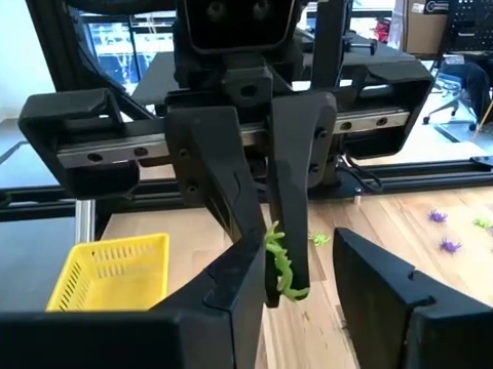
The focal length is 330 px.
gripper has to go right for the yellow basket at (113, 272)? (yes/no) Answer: no
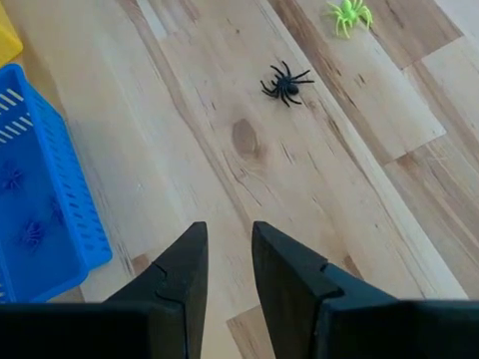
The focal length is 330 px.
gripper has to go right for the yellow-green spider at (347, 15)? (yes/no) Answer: yes
